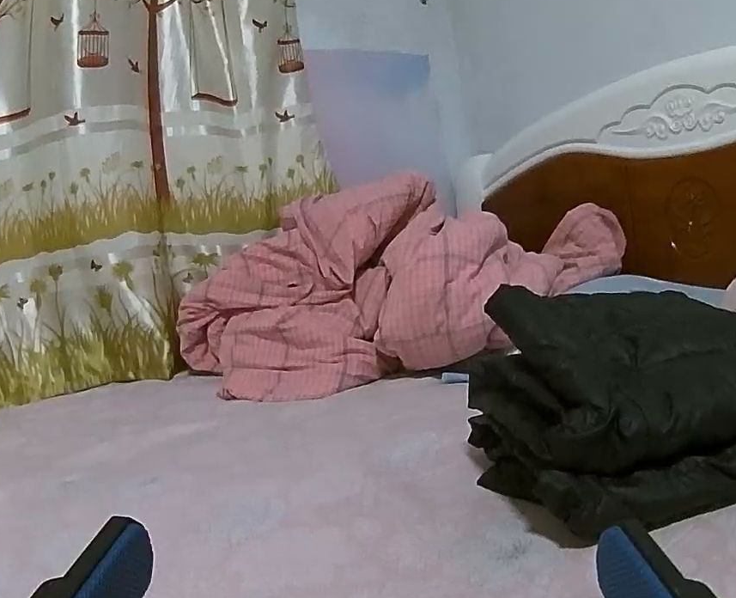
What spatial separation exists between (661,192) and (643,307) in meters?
0.657

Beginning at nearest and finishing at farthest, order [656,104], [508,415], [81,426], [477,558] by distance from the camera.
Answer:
[477,558]
[508,415]
[81,426]
[656,104]

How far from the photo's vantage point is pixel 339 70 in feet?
4.584

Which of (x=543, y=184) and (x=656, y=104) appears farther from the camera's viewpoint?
(x=543, y=184)

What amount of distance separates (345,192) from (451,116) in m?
0.667

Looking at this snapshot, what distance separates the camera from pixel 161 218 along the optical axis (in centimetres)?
114.6

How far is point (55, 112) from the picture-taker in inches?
39.15

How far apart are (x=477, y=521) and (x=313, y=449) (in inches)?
9.88

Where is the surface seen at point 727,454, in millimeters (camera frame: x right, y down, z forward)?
(250, 98, 293)

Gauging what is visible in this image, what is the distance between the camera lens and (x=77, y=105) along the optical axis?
1002 millimetres

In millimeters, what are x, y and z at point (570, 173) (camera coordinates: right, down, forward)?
(469, -304, 1154)

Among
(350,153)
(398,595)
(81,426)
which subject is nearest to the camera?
(398,595)

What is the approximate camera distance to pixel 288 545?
34.9 centimetres

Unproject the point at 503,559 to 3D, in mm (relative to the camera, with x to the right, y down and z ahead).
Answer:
(86, 161, 294)

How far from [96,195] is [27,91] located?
0.350 metres

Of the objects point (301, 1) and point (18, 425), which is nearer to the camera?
point (18, 425)

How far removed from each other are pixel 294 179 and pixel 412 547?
1.099 m

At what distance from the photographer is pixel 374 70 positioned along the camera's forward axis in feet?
4.740

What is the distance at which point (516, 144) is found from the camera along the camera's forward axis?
52.43 inches

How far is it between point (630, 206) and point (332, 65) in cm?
87.4

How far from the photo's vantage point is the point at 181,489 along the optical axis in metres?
0.474

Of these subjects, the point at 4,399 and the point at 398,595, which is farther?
the point at 4,399

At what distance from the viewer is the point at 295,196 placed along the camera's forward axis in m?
1.295
